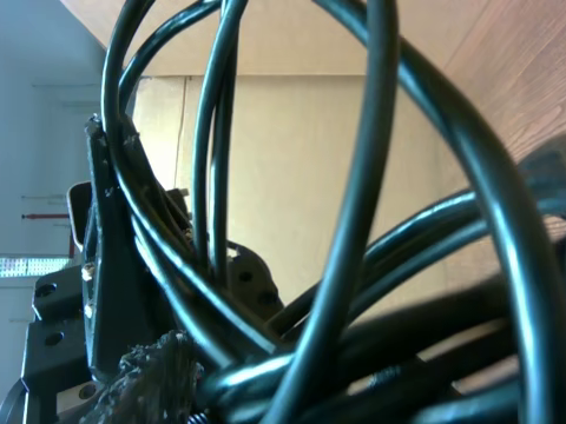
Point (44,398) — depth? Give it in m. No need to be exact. 0.14 meters
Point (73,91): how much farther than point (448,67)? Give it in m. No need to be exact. 2.14 meters
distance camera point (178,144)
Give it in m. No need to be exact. 1.01 meters
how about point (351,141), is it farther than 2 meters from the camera no
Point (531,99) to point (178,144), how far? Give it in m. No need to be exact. 0.79 meters
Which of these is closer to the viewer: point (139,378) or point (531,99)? point (139,378)
